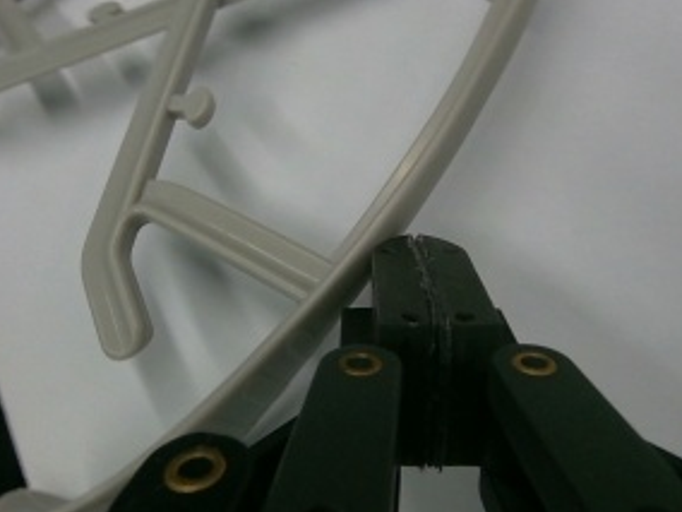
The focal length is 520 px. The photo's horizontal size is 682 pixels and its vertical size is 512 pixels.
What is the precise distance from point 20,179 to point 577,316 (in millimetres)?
157

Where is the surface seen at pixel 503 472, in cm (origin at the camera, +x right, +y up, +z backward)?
(2.1, -2.8, -6.7)

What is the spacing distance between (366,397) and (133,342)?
0.194 ft

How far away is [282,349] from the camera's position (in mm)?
91

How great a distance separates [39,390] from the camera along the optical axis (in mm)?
130

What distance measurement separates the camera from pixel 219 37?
0.162 meters

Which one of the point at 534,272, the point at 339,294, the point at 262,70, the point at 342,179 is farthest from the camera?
the point at 262,70

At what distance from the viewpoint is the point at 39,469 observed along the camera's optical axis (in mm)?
122

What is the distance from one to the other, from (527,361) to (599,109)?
0.269 feet

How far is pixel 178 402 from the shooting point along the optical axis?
12.0 centimetres

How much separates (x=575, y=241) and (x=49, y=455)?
12.7 cm

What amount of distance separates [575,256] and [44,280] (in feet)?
0.436

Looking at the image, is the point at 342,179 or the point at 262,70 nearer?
the point at 342,179

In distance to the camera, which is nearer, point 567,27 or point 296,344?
point 296,344

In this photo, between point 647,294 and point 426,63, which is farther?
point 426,63

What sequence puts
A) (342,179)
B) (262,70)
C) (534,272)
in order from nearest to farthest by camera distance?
(534,272)
(342,179)
(262,70)

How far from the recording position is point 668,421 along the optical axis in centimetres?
9.3

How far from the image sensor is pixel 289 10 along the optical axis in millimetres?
159

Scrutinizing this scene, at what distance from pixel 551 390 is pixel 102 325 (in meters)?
0.082

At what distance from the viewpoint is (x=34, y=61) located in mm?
151

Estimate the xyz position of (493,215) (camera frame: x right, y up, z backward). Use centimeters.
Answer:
(3.5, 0.9, -11.8)

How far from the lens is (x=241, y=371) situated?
0.308ft

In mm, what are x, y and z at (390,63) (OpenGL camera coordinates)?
(14, 53, -142)
